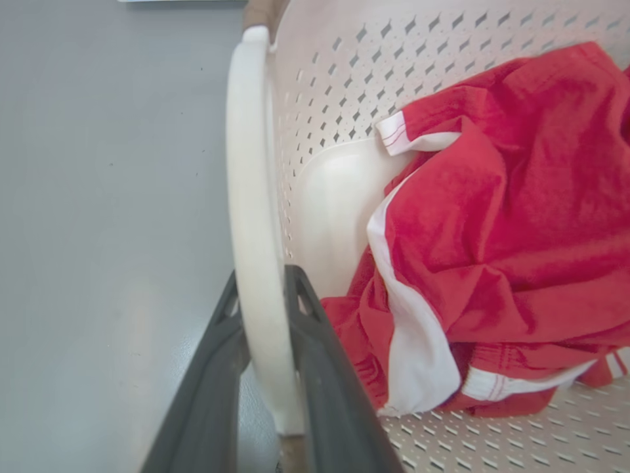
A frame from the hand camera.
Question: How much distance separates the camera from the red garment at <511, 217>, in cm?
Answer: 19.0 centimeters.

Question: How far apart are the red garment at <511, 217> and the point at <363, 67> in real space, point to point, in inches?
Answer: It's about 4.8 inches.

